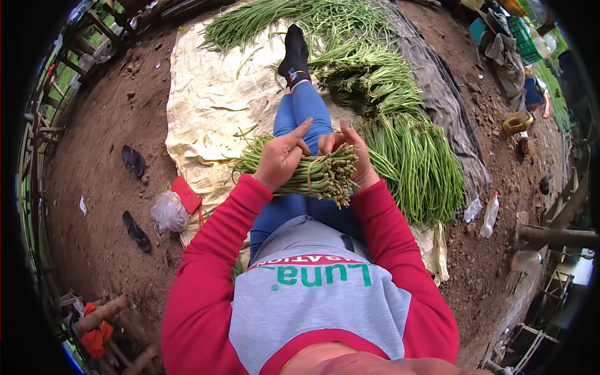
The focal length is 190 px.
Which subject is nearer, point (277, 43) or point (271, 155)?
point (271, 155)

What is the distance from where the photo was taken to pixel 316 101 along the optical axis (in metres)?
0.608

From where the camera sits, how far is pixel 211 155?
29.18 inches

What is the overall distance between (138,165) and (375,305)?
1135 mm

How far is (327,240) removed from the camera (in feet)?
1.340

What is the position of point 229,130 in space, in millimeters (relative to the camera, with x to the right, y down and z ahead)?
(-354, -238, 761)

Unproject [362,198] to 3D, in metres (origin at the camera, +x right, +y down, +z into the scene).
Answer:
(0.112, 0.030, 0.406)

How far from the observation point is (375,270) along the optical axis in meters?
0.271

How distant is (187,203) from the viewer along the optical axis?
70.5cm

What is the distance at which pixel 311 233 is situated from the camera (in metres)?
0.423

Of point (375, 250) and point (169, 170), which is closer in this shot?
point (375, 250)

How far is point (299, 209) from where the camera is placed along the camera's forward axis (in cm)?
52.5

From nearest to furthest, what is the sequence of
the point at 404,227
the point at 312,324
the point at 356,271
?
the point at 312,324, the point at 356,271, the point at 404,227

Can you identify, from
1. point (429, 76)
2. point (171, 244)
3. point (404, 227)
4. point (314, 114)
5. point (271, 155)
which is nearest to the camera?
point (271, 155)

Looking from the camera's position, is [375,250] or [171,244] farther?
[171,244]

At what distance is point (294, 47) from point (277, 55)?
0.623 feet

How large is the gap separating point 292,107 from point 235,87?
1.168 feet

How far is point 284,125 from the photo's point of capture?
610 millimetres

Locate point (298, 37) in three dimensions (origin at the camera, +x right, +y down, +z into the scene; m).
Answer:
(-0.051, -0.596, 0.605)

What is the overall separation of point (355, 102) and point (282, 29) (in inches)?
22.19

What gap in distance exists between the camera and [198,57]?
2.402ft

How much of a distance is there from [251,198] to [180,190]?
23.49 inches

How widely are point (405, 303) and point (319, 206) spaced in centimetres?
35.3
